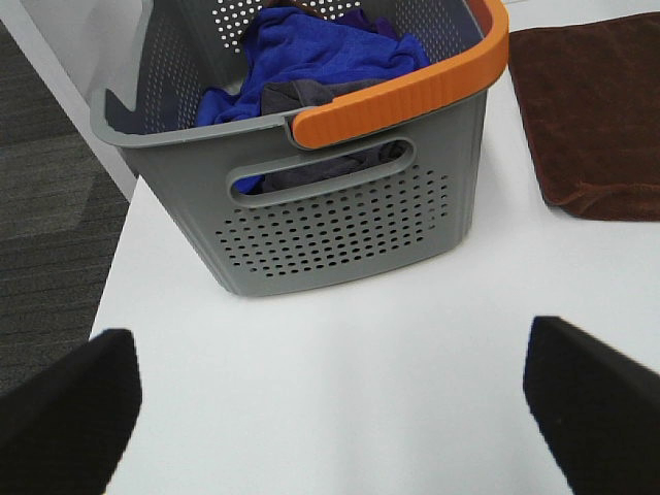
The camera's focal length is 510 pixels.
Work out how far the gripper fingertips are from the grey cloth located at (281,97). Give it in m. 0.421 m.
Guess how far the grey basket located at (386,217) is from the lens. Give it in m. 0.371 m.
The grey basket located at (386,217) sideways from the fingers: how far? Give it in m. Right: 0.046 m.
